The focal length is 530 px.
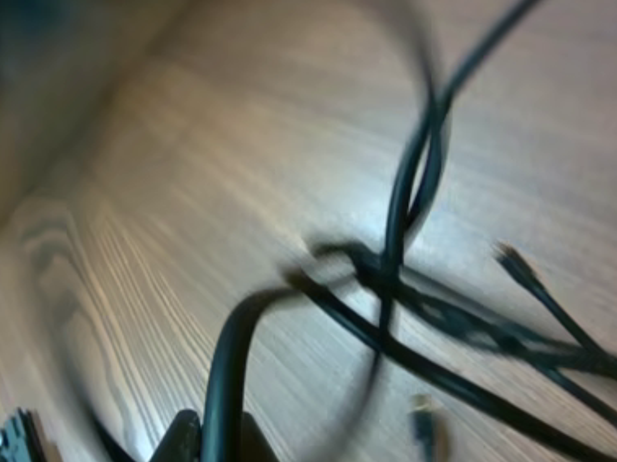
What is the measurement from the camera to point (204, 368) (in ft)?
1.624

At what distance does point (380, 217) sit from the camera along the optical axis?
19.22 inches

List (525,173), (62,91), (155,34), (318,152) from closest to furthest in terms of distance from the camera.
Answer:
(525,173)
(318,152)
(62,91)
(155,34)

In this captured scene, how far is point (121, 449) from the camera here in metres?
0.495

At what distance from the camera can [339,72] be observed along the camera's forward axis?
60.9cm

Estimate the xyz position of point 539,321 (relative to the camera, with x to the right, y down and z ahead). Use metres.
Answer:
(0.155, 0.062, 0.388)

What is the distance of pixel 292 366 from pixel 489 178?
8.85 inches

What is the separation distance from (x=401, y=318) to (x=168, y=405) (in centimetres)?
23.7

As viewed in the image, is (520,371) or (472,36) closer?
(520,371)

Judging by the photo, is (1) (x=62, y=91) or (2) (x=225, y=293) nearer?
(2) (x=225, y=293)

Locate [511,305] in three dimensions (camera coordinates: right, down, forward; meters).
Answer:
(0.141, 0.053, 0.402)

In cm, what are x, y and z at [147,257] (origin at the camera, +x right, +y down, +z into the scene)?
(-19.4, 3.2, 61.5)

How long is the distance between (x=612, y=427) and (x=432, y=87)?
325 mm

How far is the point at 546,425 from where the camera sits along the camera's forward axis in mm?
356

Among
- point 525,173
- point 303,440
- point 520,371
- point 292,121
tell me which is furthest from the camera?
point 292,121

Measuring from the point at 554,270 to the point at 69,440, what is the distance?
0.489 m

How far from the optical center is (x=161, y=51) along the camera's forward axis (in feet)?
2.764

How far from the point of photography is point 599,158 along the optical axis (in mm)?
427

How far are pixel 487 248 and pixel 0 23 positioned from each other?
383mm

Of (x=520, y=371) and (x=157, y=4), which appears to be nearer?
(x=520, y=371)

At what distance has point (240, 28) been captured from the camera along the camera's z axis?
0.760m

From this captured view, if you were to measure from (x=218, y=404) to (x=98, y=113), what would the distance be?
87.5 cm

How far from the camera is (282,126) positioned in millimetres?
610
